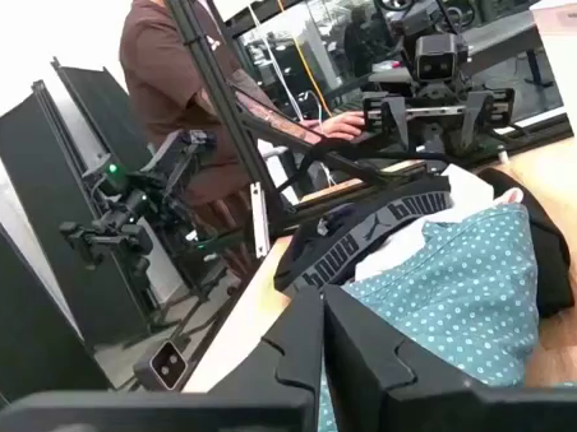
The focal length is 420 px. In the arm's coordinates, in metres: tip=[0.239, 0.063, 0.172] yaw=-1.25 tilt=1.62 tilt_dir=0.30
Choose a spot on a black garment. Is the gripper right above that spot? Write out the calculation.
Black garment: at (554, 293)
Going straight down, the gripper lands: below the picture
Gap right in the picture ≈ 0.142 m
Gap up in the picture ≈ 0.197 m
Picture right, in the arm's axes = (cos(yaw), sin(yaw)) = (cos(-1.25), sin(-1.25)) = (0.315, -0.949)
Picture up, in the arm's axes = (-sin(yaw), cos(yaw)) = (0.949, 0.315)
Move = gap right × picture right + gap up × picture up = 0.142 × (0.315, -0.949) + 0.197 × (0.949, 0.315) = (0.232, -0.073) m
Goal = tip + move = (0.239, 0.063) + (0.232, -0.073) = (0.471, -0.010) m
Length of the move = √(0.232² + (-0.073)²) = 0.243 m
Lined up (within 0.02 m)? 0.243 ≥ 0.02, so no
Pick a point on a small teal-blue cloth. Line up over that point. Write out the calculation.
Small teal-blue cloth: at (455, 297)
Going straight down, the gripper lands: below the picture
Gap right in the picture ≈ 0.060 m
Gap up in the picture ≈ 0.151 m
Picture right, in the arm's axes = (cos(yaw), sin(yaw)) = (cos(-1.25), sin(-1.25)) = (0.315, -0.949)
Picture up, in the arm's axes = (-sin(yaw), cos(yaw)) = (0.949, 0.315)
Move = gap right × picture right + gap up × picture up = 0.060 × (0.315, -0.949) + 0.151 × (0.949, 0.315) = (0.162, -0.009) m
Goal = tip + move = (0.239, 0.063) + (0.162, -0.009) = (0.401, 0.054) m
Length of the move = √(0.162² + (-0.009)²) = 0.162 m
Lined up to begin with (within 0.02 m)? 0.162 ≥ 0.02, so no
